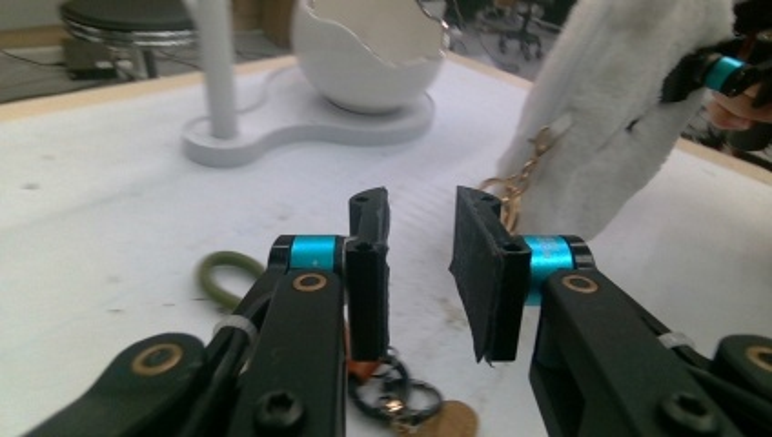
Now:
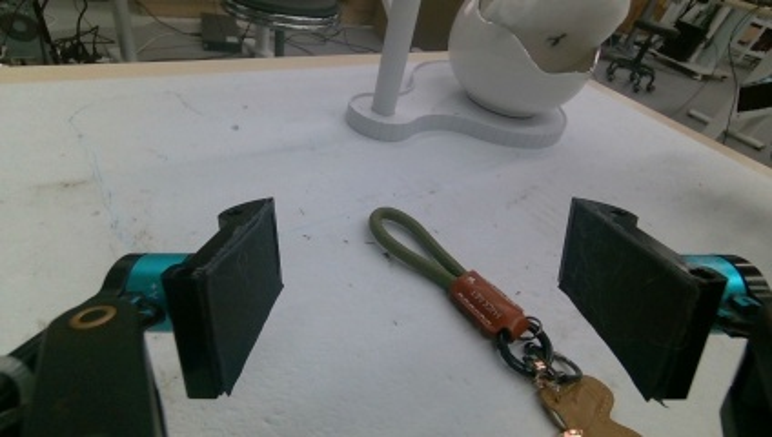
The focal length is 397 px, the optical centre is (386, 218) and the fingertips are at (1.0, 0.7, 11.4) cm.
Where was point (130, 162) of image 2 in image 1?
out of view
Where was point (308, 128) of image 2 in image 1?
[134, 169]
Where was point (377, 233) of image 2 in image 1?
[206, 287]
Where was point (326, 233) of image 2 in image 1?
[145, 300]
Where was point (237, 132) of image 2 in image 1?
[34, 191]
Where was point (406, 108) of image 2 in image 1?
[254, 125]
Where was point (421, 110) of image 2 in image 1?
[272, 124]
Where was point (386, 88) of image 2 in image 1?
[219, 108]
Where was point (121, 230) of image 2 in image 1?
out of view
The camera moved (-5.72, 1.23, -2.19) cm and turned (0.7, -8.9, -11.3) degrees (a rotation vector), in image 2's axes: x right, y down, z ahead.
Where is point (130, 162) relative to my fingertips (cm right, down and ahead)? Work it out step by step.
Match in image 1: out of view, so can't triangulate
Depth: about 23.5 cm
Right of the camera = (x - centre x) * depth / focal length = (130 - 386) * 23.5 / 397 = -15.2 cm
Down from the camera = (y - centre y) * depth / focal length = (162 - 218) * 23.5 / 397 = -3.3 cm
From the fingertips = (right, down, depth) - fingertips = (-15.2, -3.3, 23.5) - (1.0, 0.7, 11.4) = (-16.2, -4.0, 12.1) cm
If I closed now, would that point be between the fingertips? no
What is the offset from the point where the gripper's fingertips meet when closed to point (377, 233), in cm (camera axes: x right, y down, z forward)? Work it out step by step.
Match in image 1: (206, 287)
Lens distortion: small
Without the rotation = (206, 287) rotated by (-0.7, 8.9, 11.3) degrees = (266, 259)
Disparity in x = 266 - 377 = -111 px
Pixels from centre = 266 - 386 = -120 px
Depth = (focal length * move right - pixels from centre * move ahead) / disparity = (397 * (-5.72) - (-120) * (-2.19)) / (-111) = (-2270.84 - 262.8) / (-111) = -2533.64 / (-111) = 22.8 cm
Right of the camera = (x - centre x) * depth / focal length = (377 - 386) * 22.8 / 397 = -0.5 cm
Down from the camera = (y - centre y) * depth / focal length = (233 - 218) * 22.8 / 397 = 0.9 cm
From the fingertips = (right, down, depth) - fingertips = (-0.5, 0.9, 22.8) - (1.0, 0.7, 11.4) = (-1.5, 0.2, 11.4) cm
If I closed now, would that point be between the fingertips? no
